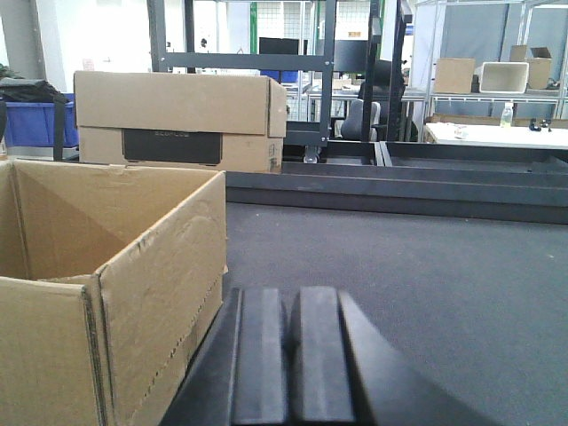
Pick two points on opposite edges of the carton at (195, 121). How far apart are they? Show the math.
Physical span ≈ 58.9 cm
Endpoints: (77, 117), (285, 125)
Span in pixels = √((285 − 77)² + (125 − 117)²) = 208 px
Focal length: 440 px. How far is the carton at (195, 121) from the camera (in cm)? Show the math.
Distance = focal length × physical span ÷ span in pixels = 440 × 58.9 ÷ 208 = 124.6 cm
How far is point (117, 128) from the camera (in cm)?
122.2
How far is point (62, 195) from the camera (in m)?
0.632
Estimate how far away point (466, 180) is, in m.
1.262
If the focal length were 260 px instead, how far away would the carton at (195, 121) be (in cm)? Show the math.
Distance = focal length × physical span ÷ span in pixels = 260 × 58.9 ÷ 208 = 73.6 cm
